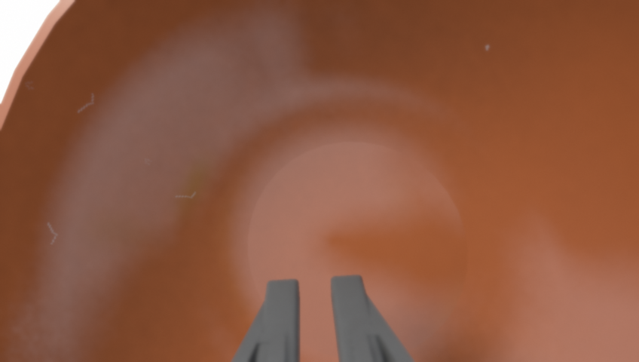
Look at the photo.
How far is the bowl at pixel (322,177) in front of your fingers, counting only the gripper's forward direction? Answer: 3.7 centimeters
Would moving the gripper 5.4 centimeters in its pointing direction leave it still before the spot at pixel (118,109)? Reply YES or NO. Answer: NO
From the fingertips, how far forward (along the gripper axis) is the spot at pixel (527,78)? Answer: 1.2 centimeters
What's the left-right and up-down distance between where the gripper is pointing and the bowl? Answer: Right 0.4 centimeters; up 1.9 centimeters
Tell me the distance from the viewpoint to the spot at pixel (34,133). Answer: 10.6 centimeters
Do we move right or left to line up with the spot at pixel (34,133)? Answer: Left
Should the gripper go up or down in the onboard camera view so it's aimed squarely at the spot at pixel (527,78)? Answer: Up
